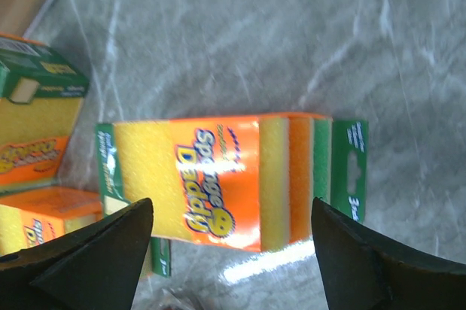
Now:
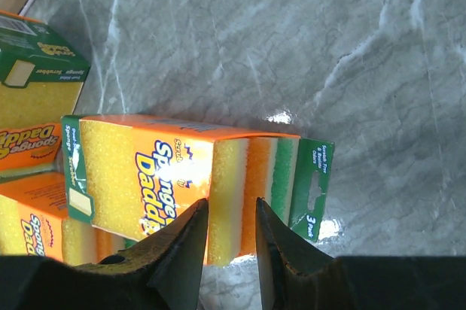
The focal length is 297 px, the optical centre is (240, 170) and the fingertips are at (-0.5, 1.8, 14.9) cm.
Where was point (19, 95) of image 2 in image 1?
[23, 111]
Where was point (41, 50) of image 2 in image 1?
[44, 68]
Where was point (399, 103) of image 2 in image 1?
[376, 102]
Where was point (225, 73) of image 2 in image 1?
[216, 83]
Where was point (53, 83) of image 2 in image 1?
[56, 99]
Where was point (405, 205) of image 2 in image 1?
[388, 196]
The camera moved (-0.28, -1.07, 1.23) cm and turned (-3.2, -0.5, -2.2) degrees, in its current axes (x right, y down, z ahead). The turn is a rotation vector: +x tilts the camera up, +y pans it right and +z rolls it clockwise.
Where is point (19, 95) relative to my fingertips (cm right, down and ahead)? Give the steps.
Same point in image 1: (23, 111)
Lens distortion: small
Corrected for the turn = (23, 111) rotated by (3.2, 0.5, 2.2) degrees = (27, 86)
Disparity in y = 86 - 95 = -9 px, too small to triangulate
Depth by eye ~ 22.6 cm
Right of the camera ~ -17.1 cm
Down from the camera ~ -5.8 cm
Offset = (right, down, depth) - fingertips = (-17.1, -5.8, 22.6) - (-0.5, 1.8, 14.9) = (-16.6, -7.6, 7.7) cm
Between the fingers? no
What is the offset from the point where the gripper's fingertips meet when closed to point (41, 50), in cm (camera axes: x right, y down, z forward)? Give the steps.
Same point in image 1: (44, 68)
Lens distortion: small
Corrected for the turn = (44, 68) rotated by (3.2, 0.5, 2.2) degrees = (48, 42)
Disparity in y = 42 - 50 = -8 px, too small to triangulate
Depth by eye ~ 22.7 cm
Right of the camera ~ -15.5 cm
Down from the camera ~ -9.4 cm
Offset = (right, down, depth) - fingertips = (-15.5, -9.4, 22.7) - (-0.5, 1.8, 14.9) = (-15.0, -11.2, 7.8) cm
Between the fingers? no
